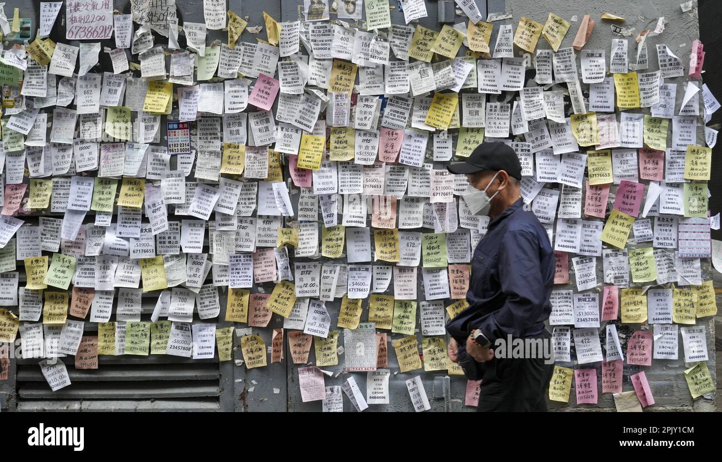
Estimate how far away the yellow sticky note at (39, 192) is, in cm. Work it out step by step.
Edges: (39, 178), (39, 209)
Physical size ≈ 21.5 cm
Size in the image = 209 - 178 = 31 px
Focal length ≈ 600 px
Depth = focal length × physical size / size in the image = 600 × 21.5 / 31 = 416.1 cm
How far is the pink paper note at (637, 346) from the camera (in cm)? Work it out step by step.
Edges: (639, 330), (639, 365)
Physical size ≈ 25.5 cm
Size in the image = 365 - 330 = 35 px
Depth = focal length × physical size / size in the image = 600 × 25.5 / 35 = 437.1 cm
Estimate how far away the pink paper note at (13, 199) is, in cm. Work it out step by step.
Edges: (16, 184), (10, 216)
Physical size ≈ 23.0 cm
Size in the image = √((16 - 10)² + (216 - 184)²) = 33 px
Depth = focal length × physical size / size in the image = 600 × 23.0 / 33 = 418.2 cm
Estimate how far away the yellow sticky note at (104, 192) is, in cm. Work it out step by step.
Edges: (106, 178), (102, 211)
Physical size ≈ 23.9 cm
Size in the image = √((106 - 102)² + (211 - 178)²) = 33 px
Depth = focal length × physical size / size in the image = 600 × 23.9 / 33 = 434.5 cm
